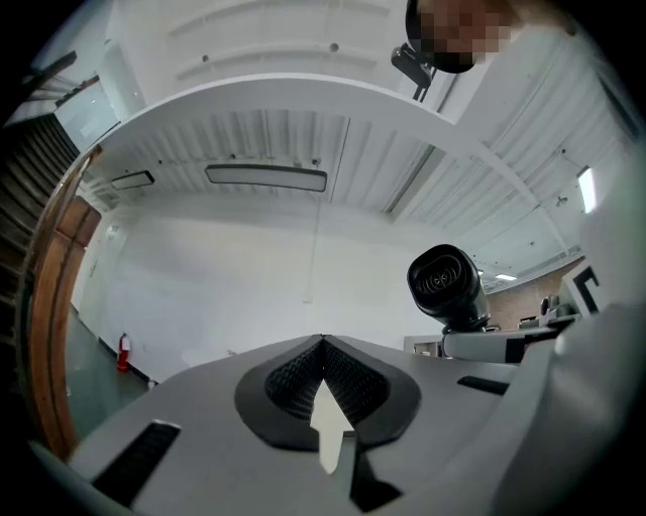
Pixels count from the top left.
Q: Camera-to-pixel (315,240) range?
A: Roughly 165 centimetres.
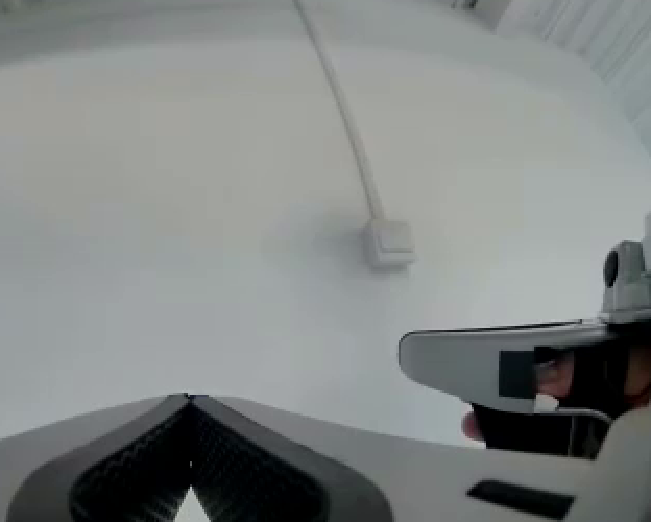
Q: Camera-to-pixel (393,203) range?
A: Roughly 73 centimetres.
